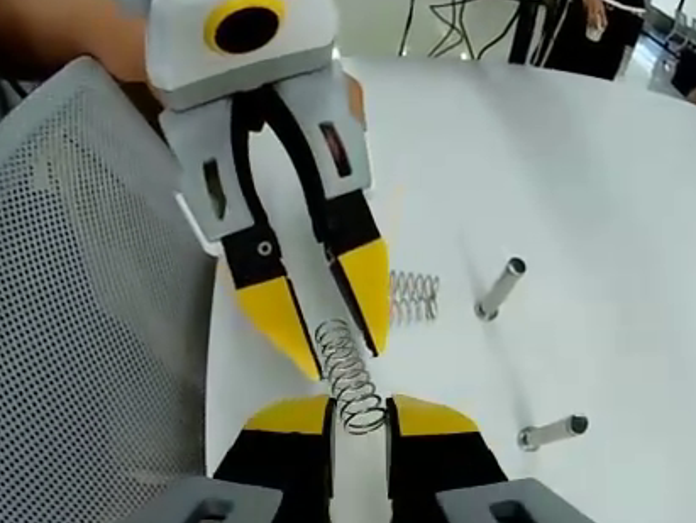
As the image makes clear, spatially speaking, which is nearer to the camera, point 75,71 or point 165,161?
point 75,71

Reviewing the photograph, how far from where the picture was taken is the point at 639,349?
0.210 m

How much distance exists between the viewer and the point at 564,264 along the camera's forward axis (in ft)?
0.845

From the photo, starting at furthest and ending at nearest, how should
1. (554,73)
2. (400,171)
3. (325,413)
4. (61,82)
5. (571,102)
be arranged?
(554,73) → (571,102) → (400,171) → (61,82) → (325,413)

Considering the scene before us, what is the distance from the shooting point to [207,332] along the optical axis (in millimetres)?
251

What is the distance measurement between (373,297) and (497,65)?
1.670 feet

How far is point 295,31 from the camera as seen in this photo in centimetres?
10.5

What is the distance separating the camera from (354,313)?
15.3cm

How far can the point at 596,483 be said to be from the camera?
0.520ft

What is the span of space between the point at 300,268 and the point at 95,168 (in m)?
0.158

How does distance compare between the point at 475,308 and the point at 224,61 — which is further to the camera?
the point at 475,308

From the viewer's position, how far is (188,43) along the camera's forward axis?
0.092m

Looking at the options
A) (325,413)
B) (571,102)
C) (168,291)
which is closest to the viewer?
(325,413)

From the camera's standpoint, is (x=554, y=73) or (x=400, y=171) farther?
(x=554, y=73)

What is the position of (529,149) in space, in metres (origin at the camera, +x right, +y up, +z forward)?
(0.198, 0.120, 0.344)

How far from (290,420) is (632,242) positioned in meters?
0.348

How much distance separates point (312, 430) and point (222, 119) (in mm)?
120

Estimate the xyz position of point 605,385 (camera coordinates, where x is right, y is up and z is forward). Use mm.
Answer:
(183, -91, 198)

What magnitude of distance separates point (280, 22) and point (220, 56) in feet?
0.078

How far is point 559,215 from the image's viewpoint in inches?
11.33

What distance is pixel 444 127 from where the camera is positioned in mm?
360

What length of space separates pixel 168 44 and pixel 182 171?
5.4cm

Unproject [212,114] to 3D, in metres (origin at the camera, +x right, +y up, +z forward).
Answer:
(-0.056, 0.060, 0.132)
